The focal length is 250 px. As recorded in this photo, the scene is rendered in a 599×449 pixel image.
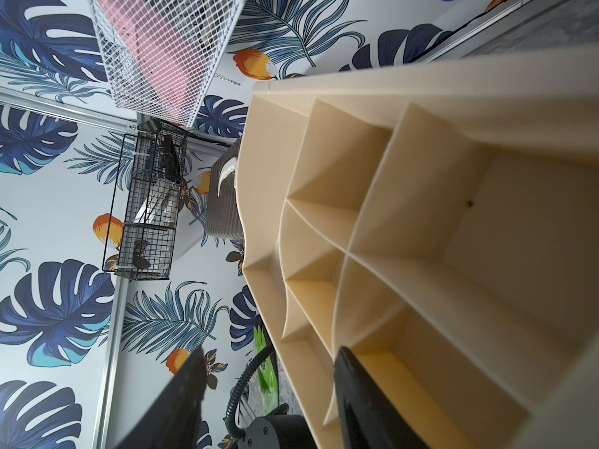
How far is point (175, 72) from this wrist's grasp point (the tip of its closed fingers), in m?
0.292

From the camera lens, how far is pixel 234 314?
0.807 meters

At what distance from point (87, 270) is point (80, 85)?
41.2 centimetres

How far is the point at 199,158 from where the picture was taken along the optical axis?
30.36 inches

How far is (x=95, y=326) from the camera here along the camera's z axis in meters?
0.597

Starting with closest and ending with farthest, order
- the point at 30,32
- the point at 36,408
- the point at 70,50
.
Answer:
the point at 30,32 → the point at 70,50 → the point at 36,408

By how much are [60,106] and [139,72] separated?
1.654 ft

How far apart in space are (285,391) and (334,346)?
1.861 ft

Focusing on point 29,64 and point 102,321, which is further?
point 102,321

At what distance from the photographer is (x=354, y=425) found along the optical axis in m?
0.083

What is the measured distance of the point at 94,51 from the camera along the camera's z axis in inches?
15.78

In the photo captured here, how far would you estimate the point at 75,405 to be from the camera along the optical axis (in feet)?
1.869

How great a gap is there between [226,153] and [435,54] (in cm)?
37.8

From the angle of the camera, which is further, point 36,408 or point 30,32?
point 36,408

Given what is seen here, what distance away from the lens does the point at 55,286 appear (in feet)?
1.829

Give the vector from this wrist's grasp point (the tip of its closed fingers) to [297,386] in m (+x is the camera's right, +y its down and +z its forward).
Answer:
(0.007, 0.055, 0.080)

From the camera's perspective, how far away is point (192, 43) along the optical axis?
0.222 meters

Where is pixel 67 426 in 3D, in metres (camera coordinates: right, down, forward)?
(-0.565, 0.460, 0.560)

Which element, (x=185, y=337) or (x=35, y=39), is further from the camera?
(x=185, y=337)

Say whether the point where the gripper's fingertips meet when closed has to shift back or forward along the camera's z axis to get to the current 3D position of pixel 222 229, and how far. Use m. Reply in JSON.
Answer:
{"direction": "forward", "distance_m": 0.361}

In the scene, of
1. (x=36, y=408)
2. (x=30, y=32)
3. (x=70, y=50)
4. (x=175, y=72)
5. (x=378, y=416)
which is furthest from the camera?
(x=36, y=408)

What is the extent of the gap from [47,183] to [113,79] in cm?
50.8

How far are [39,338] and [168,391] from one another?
0.774 m

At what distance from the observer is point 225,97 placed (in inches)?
21.87

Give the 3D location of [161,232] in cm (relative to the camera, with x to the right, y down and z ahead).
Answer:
(-34.7, 1.9, 59.5)

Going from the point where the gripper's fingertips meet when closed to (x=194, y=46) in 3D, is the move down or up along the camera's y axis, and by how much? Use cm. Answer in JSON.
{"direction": "up", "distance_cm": 20.5}

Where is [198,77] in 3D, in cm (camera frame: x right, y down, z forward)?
(-11.2, -15.1, 26.4)
